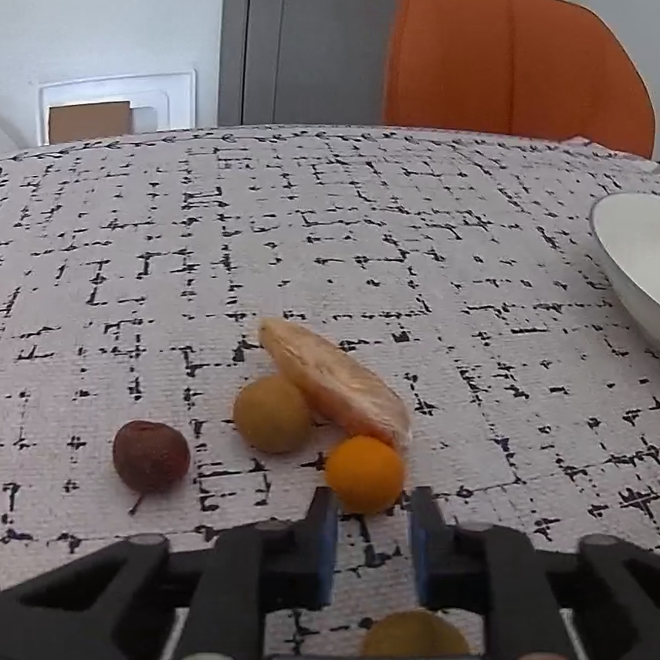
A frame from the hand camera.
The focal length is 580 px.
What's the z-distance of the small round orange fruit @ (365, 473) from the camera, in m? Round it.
0.17 m

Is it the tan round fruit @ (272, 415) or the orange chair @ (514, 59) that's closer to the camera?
the tan round fruit

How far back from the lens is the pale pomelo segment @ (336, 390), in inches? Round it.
7 in

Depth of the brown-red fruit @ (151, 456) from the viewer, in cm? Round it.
17 cm

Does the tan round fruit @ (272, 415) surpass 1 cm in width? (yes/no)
yes

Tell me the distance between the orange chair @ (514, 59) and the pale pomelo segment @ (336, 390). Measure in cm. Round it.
77 cm

